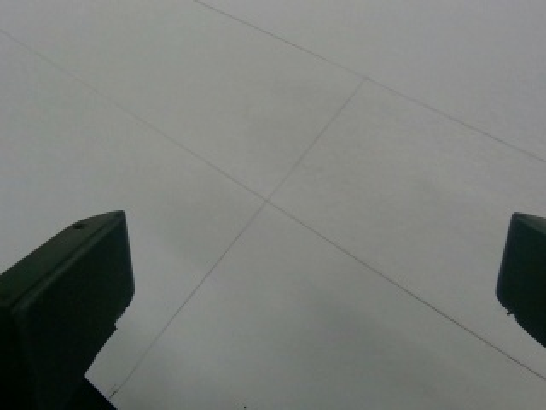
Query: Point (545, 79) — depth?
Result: 19.7 centimeters, roughly.
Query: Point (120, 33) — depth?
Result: 24.6 centimeters, roughly.
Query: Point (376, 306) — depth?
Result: 15.9 centimeters, roughly.
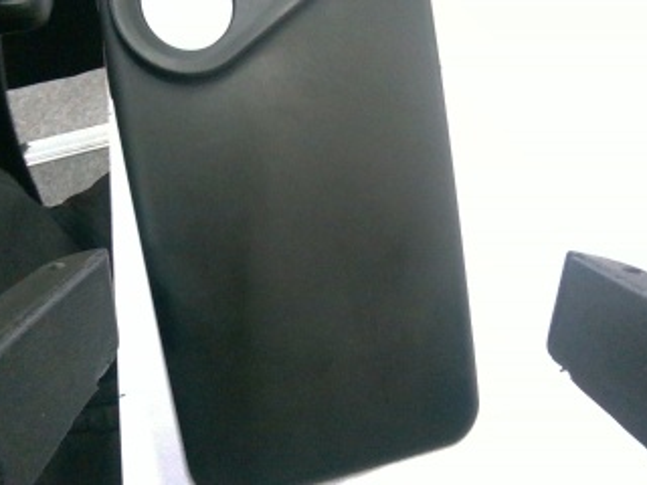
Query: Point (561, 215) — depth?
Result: 25.1 centimeters, roughly.
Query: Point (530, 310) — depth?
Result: 21.8 centimeters, roughly.
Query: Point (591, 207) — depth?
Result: 25.4 centimeters, roughly.
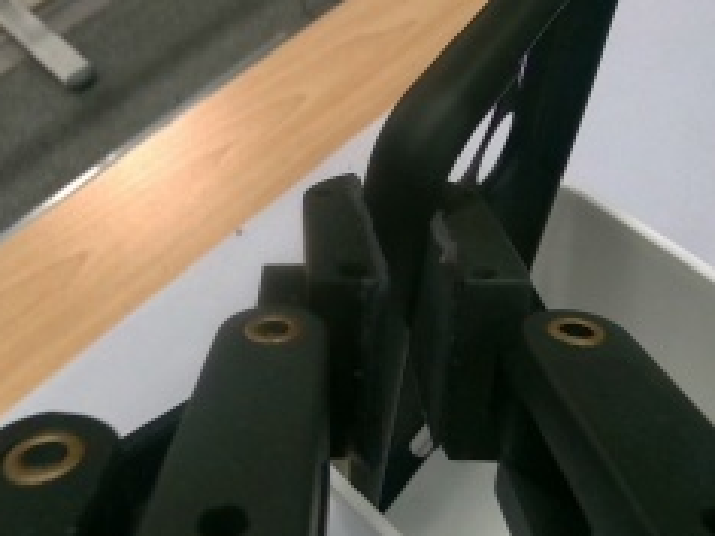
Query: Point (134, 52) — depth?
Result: 148.2 centimeters, roughly.
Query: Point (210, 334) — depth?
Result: 26.4 centimeters, roughly.
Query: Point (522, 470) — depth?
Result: 8.3 centimeters, roughly.
